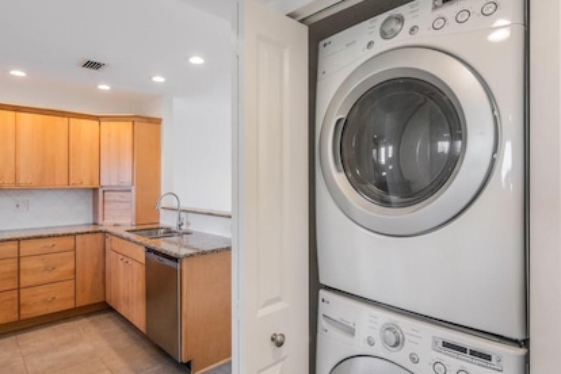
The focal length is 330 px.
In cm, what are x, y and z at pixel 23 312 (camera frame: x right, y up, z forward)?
(-239, -116, 314)

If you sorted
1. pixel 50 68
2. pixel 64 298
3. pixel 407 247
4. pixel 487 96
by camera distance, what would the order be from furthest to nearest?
1. pixel 64 298
2. pixel 50 68
3. pixel 407 247
4. pixel 487 96

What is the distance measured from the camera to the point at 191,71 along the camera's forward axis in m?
2.95

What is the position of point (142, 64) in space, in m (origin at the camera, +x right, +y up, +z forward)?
(-1.15, 1.03, 2.75)

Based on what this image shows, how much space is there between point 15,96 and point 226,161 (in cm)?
234

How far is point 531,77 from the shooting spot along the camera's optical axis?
77 cm

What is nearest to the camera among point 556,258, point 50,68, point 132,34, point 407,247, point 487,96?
point 556,258

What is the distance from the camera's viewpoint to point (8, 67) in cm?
286

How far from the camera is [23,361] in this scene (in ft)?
8.72

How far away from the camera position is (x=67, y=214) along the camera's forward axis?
3901 millimetres

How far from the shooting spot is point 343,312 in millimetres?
1201

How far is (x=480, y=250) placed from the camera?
880mm

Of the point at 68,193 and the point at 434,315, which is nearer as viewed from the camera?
the point at 434,315

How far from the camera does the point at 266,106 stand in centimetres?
116

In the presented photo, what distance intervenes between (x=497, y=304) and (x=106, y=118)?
13.5 ft

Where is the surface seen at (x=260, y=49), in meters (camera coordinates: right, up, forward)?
(-0.07, 0.48, 1.14)

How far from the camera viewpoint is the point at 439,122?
38.2 inches

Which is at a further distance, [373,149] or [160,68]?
[160,68]

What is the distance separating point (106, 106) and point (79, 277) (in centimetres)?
208

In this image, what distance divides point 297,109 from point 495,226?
76 centimetres

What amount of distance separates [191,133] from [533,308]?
3644 mm

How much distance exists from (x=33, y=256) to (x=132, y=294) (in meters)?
1.06

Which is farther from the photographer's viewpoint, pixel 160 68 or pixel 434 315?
pixel 160 68
